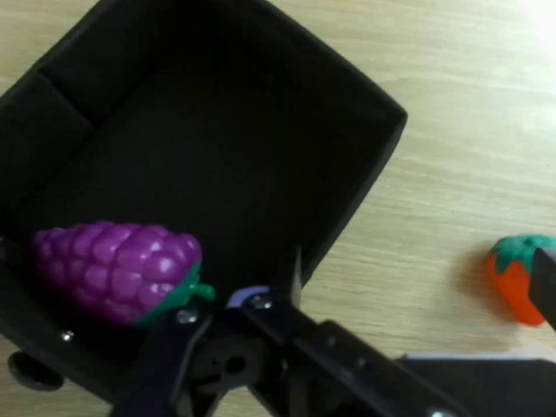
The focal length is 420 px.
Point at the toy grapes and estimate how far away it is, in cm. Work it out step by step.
Location: (116, 269)
Edges: (114, 223), (132, 324)
Size in the image = sqrt((132 - 114)^2 + (324 - 223)^2) = 103 px
Physical size: about 4.5 cm
Distance from the camera = focal length * physical size / size in the image = 420 * 4.5 / 103 = 18.3 cm
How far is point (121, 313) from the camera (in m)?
0.18
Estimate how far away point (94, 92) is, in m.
0.21
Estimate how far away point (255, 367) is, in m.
0.12
